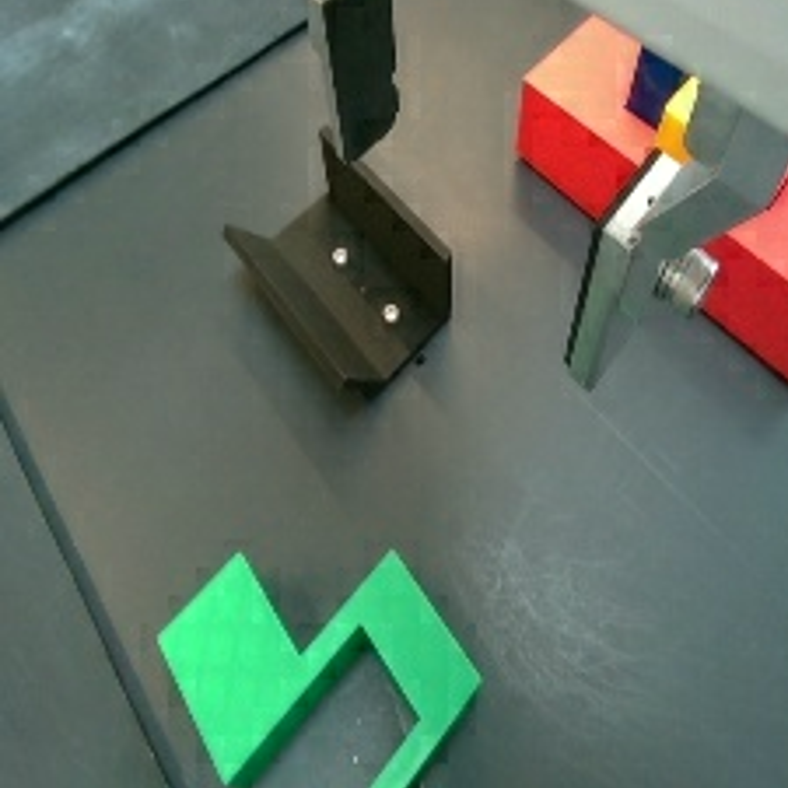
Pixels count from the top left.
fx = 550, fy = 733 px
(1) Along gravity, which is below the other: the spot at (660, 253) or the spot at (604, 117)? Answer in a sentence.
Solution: It's the spot at (604, 117).
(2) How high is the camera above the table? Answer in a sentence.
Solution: The camera is at 0.291 m.
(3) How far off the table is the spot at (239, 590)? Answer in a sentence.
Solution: Its height is 0.030 m.
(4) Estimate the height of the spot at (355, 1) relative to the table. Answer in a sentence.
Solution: It's 0.203 m up.
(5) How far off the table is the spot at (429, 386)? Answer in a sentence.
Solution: It's 0.000 m up.
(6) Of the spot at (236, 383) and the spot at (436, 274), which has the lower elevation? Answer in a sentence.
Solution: It's the spot at (236, 383).
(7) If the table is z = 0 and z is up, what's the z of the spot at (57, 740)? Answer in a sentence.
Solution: Its height is 0.030 m.
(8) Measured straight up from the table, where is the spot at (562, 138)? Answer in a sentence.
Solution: Its height is 0.037 m.
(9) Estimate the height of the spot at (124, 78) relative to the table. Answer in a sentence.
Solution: It's 0.029 m up.
